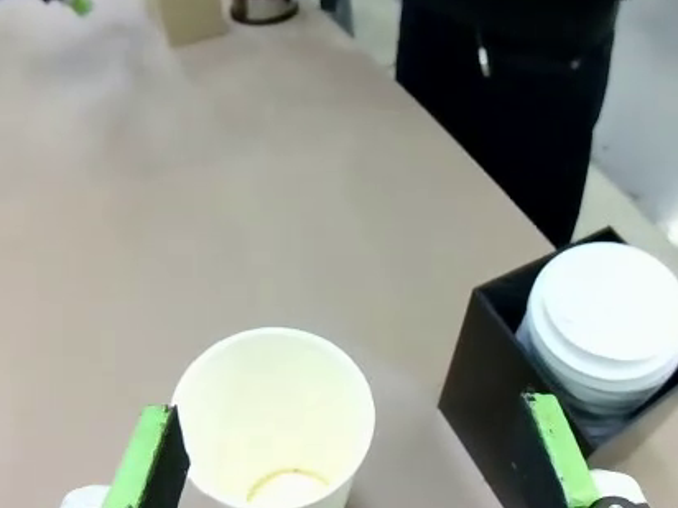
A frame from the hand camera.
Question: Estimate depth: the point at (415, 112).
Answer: 66.2 centimetres

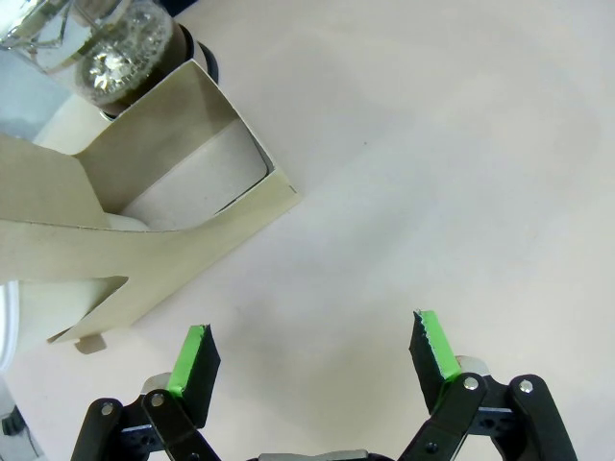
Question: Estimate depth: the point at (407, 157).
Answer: 23.8 centimetres

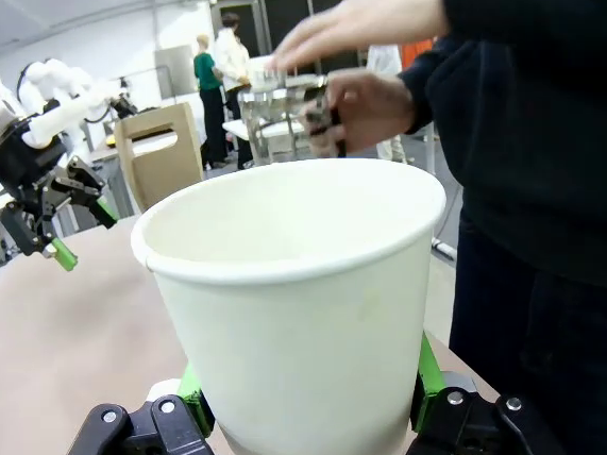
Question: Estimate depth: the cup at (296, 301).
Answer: 7.2 centimetres

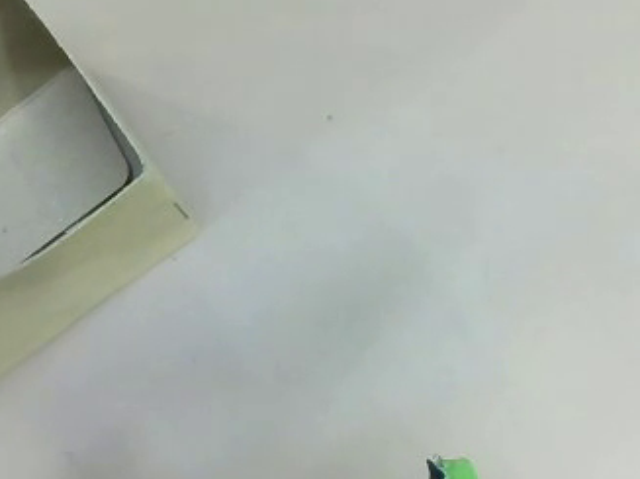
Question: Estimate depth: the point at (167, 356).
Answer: 23.6 centimetres

